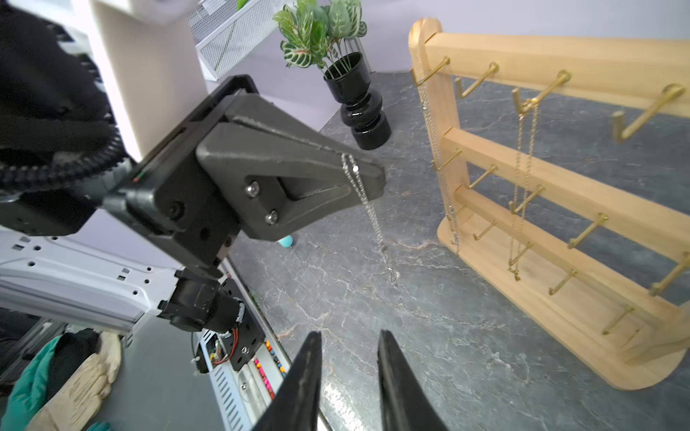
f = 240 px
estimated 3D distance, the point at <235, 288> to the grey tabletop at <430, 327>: 406 mm
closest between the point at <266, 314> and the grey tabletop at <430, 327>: The grey tabletop at <430, 327>
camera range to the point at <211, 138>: 103 mm
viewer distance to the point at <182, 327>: 389 mm
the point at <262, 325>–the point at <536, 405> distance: 407 mm
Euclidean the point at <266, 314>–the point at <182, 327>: 134 mm
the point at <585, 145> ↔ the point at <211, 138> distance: 505 mm
